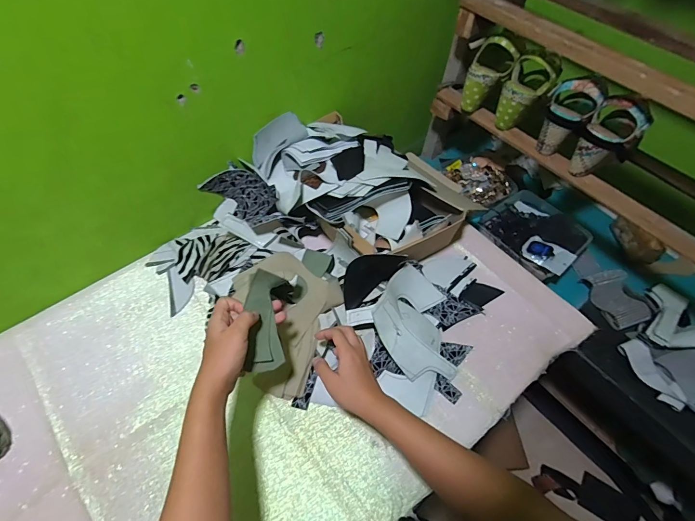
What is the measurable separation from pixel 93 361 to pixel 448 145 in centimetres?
108.0

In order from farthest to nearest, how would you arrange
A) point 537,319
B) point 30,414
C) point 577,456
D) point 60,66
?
point 577,456 → point 537,319 → point 30,414 → point 60,66

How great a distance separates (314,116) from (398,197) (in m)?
0.270

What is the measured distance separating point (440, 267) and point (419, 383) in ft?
0.732

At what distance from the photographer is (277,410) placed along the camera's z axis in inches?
22.07

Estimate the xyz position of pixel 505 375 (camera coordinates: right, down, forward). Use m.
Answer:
(0.262, 0.190, 0.621)

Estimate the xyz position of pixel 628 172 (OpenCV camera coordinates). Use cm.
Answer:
(61.8, -19.4, 81.7)

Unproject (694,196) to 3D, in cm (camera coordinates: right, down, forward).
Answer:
(67.4, -12.5, 72.6)

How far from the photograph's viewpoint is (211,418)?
36.4cm

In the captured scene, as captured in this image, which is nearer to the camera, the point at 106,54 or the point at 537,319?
the point at 106,54

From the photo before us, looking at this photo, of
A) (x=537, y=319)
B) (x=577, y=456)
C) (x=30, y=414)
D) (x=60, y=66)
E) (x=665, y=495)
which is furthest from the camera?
(x=577, y=456)

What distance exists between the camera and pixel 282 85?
635 millimetres

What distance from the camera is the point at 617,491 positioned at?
1.196 metres

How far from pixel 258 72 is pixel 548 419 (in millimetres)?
1391

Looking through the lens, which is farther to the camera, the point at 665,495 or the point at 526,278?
the point at 665,495

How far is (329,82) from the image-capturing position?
28.11 inches

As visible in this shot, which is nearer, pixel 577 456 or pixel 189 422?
pixel 189 422

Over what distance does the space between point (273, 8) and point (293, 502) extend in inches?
27.69

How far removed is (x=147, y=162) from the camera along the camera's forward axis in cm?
56.3

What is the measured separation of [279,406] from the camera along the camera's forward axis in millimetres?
563

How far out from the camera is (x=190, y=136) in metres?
0.582

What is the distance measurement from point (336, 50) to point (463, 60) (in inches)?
12.87

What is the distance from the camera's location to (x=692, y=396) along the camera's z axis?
0.716m
